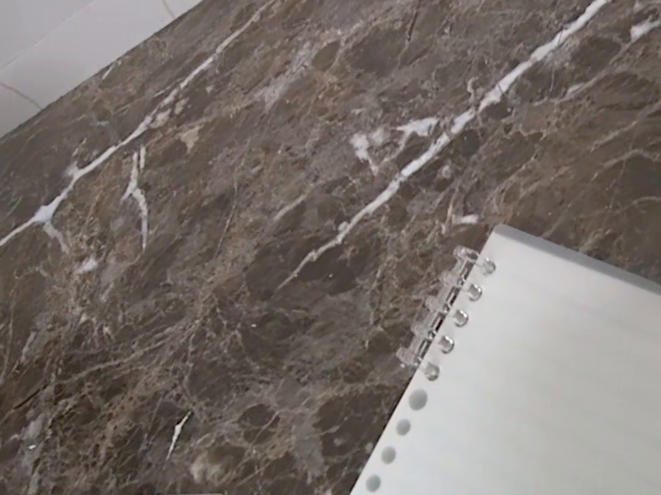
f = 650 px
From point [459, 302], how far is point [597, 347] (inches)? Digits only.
2.0
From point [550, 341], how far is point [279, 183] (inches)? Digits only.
6.5
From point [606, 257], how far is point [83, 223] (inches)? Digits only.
11.6
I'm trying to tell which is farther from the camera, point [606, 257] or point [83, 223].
point [83, 223]
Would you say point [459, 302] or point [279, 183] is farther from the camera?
point [279, 183]
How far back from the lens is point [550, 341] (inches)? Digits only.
7.5
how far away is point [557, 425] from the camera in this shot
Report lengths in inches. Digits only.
7.0
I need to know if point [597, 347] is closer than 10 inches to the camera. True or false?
true
